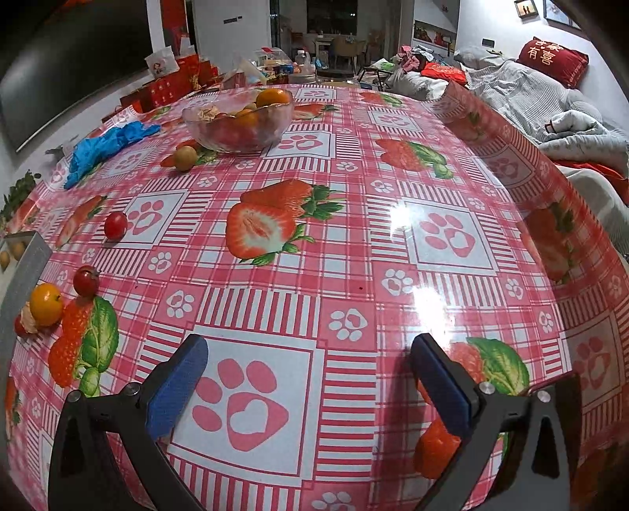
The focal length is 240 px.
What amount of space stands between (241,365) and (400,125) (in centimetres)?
34.9

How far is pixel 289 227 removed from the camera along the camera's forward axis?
6.28 inches

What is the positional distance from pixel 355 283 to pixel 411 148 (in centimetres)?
20.5

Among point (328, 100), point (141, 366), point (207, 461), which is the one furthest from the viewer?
point (328, 100)

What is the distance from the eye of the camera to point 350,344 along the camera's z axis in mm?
113

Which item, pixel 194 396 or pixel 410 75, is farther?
pixel 410 75

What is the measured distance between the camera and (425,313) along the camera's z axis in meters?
0.122

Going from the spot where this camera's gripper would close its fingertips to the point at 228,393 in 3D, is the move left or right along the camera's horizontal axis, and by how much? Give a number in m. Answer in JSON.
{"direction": "left", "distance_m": 0.039}

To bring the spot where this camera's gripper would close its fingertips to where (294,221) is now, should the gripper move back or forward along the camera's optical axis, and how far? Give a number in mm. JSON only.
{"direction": "forward", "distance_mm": 34}

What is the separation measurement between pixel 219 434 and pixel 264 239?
0.383 feet

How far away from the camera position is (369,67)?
1.563 metres

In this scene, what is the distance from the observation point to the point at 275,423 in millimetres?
91

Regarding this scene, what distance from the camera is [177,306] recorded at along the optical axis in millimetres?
125

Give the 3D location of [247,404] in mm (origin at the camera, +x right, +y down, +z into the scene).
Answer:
(-28, 62, 95)

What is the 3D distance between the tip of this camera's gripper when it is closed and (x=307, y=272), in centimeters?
3.6

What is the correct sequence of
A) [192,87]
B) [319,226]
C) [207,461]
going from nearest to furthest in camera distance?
1. [207,461]
2. [319,226]
3. [192,87]

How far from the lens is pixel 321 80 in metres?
0.511

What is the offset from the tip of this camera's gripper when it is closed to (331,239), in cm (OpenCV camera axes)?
(1.4, -5.6, 2.5)

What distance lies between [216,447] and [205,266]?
0.343 feet

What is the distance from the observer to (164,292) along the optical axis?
0.429ft

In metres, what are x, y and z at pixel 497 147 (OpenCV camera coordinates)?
(0.257, -0.165, 0.222)

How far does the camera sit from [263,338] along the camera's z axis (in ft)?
0.378

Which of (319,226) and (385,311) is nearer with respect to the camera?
(385,311)

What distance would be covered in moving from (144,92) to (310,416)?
2173mm

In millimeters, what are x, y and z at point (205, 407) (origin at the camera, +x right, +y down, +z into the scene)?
(-48, 66, 93)

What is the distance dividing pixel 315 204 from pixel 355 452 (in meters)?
0.159
